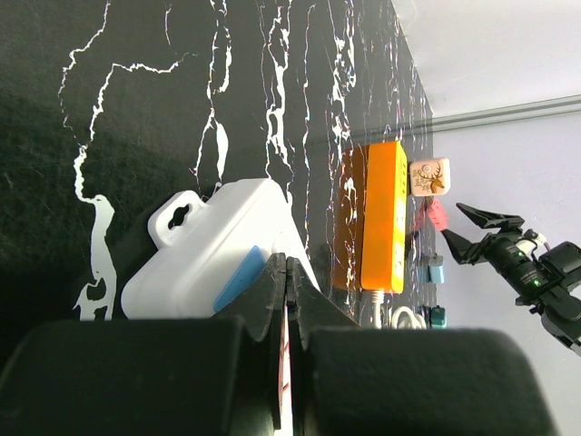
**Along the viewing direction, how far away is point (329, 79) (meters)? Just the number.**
0.296

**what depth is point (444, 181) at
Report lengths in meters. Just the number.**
0.555

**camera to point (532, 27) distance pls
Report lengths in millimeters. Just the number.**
564

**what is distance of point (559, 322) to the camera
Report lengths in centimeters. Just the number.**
56.2

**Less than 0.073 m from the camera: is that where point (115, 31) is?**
no

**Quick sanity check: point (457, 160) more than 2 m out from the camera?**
no

